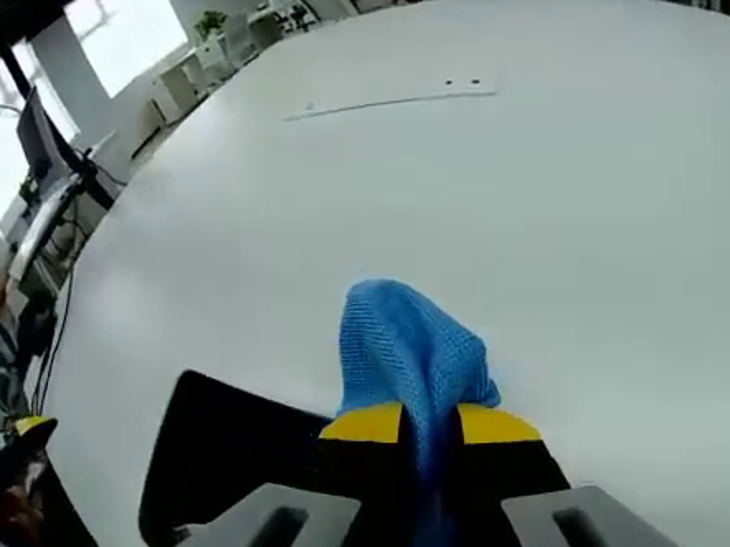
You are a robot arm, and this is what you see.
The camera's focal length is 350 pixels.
> Which of the wide white table at pixel column 606, row 179 and the cloth at pixel column 408, row 344 is at the front, depth-wise?
The cloth.
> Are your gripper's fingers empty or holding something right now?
holding something
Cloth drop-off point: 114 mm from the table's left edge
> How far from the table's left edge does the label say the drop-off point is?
The label says the drop-off point is 114 mm from the table's left edge.
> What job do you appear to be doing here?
I seem to be wiping or handling a blue cloth on the white table.
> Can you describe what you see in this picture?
A gripper with yellow-tipped black fingers holds a blue cloth over a large white table, with a black flat object beside it and office furniture and bright windows in the background.
> Which object lies further away from the lens, the spot at column 633, row 2 or the spot at column 671, row 174?
The spot at column 633, row 2.
